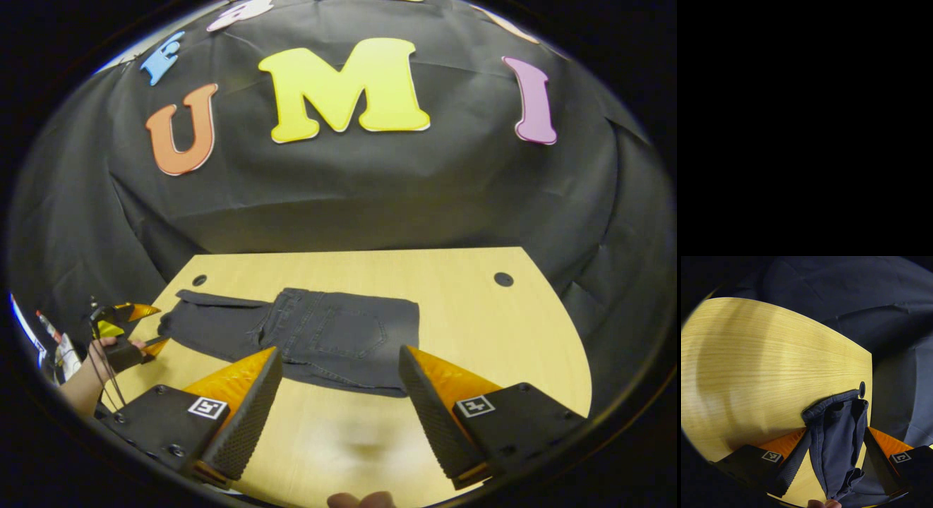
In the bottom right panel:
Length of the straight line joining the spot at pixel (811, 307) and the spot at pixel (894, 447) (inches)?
~24.7 in.
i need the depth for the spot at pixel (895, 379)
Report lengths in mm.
~328 mm.
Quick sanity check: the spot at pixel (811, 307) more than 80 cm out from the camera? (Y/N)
N.
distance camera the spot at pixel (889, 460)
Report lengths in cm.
~4.8 cm.
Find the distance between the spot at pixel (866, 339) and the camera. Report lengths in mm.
~413 mm.
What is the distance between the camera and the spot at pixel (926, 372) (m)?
~0.226 m.
